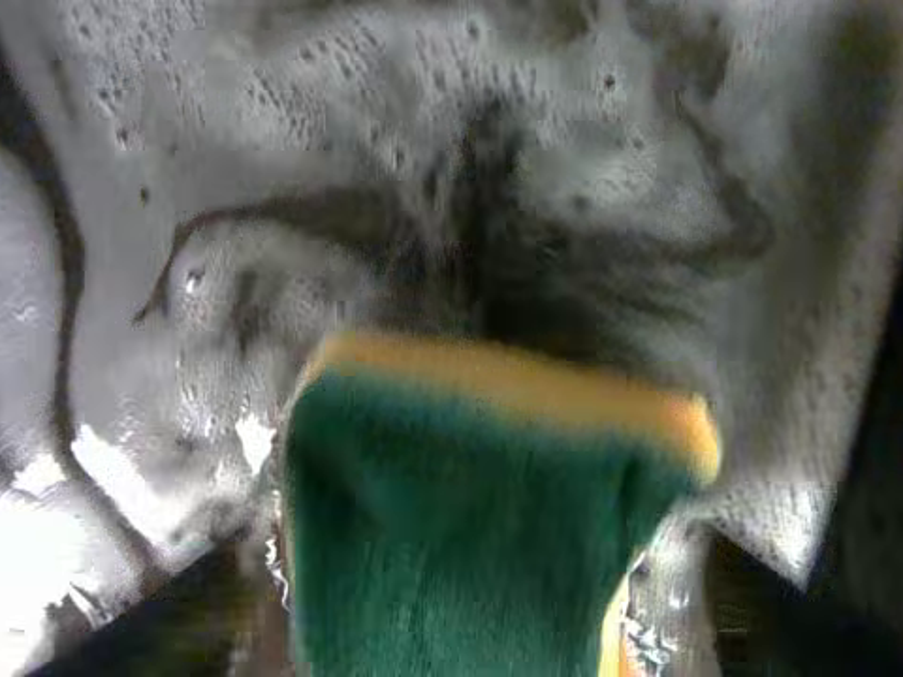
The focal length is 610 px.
In image space from the wrist cam, does the gripper go up or down toward the green-and-yellow sponge located at column 476, row 508?

up

Estimate depth: the green-and-yellow sponge located at column 476, row 508. Answer in m. Number only.

0.080

